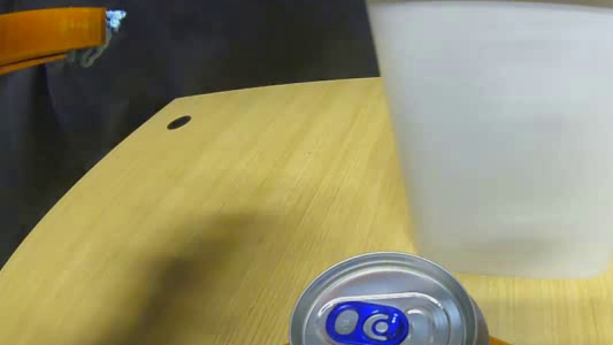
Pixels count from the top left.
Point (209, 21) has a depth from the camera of 53.4 centimetres.
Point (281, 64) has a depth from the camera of 57.5 centimetres.
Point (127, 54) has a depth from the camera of 57.8 centimetres.
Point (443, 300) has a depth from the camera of 10.1 centimetres.
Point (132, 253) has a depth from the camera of 36.8 centimetres.
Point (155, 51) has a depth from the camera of 58.3 centimetres.
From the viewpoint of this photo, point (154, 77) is 61.4 centimetres away.
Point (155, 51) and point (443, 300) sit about 64.3 centimetres from each other.
